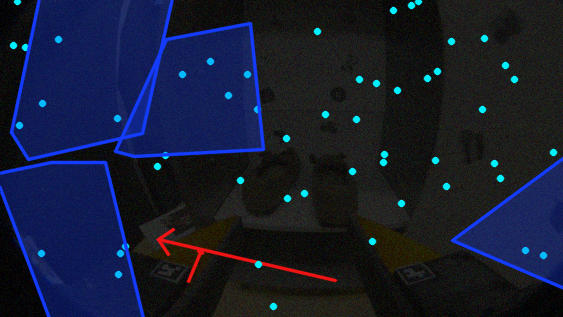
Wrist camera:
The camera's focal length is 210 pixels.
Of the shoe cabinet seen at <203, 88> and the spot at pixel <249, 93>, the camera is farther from the spot at pixel <249, 93>.
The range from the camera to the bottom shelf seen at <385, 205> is 35.6 centimeters.
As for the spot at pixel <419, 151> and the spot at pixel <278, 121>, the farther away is the spot at pixel <278, 121>.
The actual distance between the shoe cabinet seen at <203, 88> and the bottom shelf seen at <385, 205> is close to 40.0 centimeters.
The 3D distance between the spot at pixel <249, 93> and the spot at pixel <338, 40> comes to 26.1 centimeters.
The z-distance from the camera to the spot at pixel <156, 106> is 73.9 centimeters.
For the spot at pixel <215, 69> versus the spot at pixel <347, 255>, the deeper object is the spot at pixel <347, 255>.
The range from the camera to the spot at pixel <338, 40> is 40.5 centimeters.
